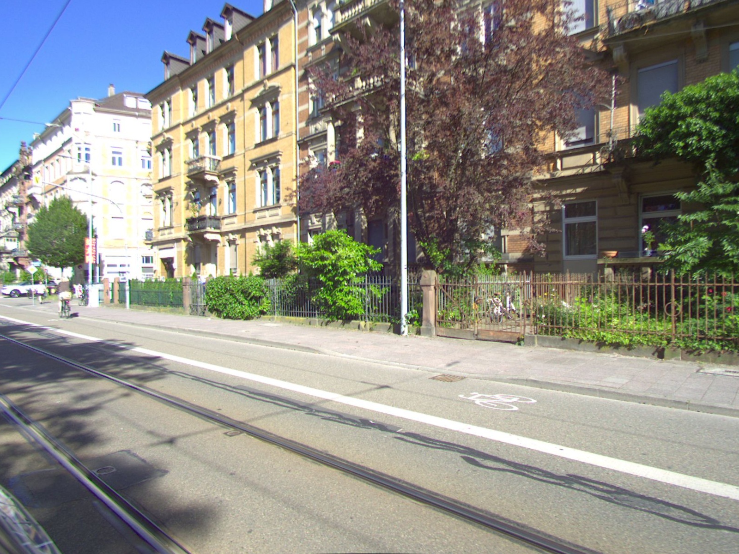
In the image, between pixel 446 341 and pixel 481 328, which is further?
pixel 481 328

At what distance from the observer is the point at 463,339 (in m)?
10.3

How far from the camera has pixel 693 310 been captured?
29.4ft

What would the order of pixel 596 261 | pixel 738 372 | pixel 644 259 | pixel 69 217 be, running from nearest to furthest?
pixel 738 372 < pixel 644 259 < pixel 596 261 < pixel 69 217

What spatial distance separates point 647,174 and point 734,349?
7.60 meters

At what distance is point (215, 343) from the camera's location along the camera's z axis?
1131 cm

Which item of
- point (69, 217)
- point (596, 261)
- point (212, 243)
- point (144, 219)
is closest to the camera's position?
point (596, 261)

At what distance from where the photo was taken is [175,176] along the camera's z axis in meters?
33.3

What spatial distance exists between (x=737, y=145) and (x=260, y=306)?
1376 cm

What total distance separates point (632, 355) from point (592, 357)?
27.1 inches

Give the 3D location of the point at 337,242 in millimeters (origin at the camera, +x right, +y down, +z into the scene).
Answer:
(-905, -960, 13004)

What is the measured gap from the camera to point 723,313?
8.19 metres

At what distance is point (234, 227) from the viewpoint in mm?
28185

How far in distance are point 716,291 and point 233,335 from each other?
10.9 m

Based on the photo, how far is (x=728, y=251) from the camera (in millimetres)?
8936

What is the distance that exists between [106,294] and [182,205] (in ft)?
29.6

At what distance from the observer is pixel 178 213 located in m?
33.0

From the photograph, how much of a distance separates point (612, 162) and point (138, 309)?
21420mm

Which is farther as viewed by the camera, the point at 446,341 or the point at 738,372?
the point at 446,341

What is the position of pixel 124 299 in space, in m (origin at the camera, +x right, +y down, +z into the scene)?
(-13.24, 1.19, 24.97)

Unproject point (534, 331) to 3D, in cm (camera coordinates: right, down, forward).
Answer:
(334, 108, 930)

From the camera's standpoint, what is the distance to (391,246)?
672 inches

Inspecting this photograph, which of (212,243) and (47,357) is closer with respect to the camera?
(47,357)
